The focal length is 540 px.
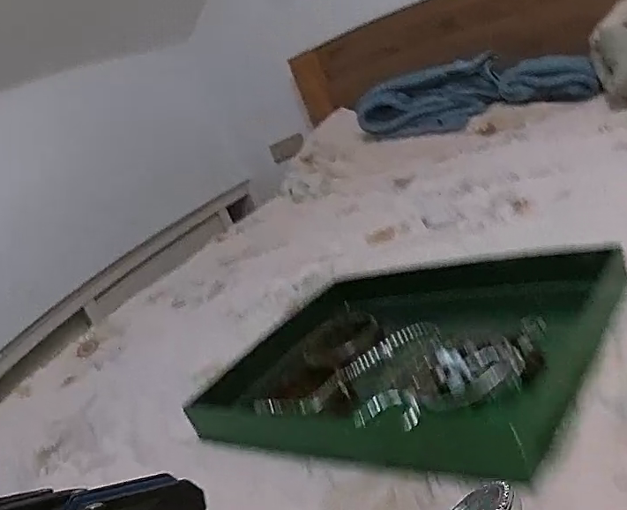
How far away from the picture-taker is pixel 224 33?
218.8 centimetres

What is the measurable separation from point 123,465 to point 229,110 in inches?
79.90

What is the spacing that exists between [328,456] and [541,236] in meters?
0.33

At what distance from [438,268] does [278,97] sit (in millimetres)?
1854

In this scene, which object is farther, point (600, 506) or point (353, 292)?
point (353, 292)

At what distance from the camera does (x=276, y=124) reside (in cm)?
224.1

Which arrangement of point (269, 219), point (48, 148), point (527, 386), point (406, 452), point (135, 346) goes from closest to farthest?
point (406, 452) → point (527, 386) → point (135, 346) → point (269, 219) → point (48, 148)

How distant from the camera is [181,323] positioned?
34.37 inches

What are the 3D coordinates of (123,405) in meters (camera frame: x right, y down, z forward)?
(-0.248, 0.169, 0.643)

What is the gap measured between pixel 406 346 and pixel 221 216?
192.9 cm

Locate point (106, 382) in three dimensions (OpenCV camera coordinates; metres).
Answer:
(-0.326, 0.170, 0.781)

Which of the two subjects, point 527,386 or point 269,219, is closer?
point 527,386

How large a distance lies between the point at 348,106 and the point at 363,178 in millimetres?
634

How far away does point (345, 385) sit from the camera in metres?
0.39

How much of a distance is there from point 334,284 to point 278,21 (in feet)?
5.84

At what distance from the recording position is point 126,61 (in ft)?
6.53

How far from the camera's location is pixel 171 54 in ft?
7.14

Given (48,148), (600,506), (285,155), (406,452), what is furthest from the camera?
(285,155)

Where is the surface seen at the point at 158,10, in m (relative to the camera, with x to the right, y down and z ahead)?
(-0.685, -1.014, 2.015)

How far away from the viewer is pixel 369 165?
4.976 ft

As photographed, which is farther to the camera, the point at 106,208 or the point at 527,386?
the point at 106,208

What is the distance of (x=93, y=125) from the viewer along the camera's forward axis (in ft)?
6.05

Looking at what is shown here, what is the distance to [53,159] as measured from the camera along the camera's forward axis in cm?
169.4
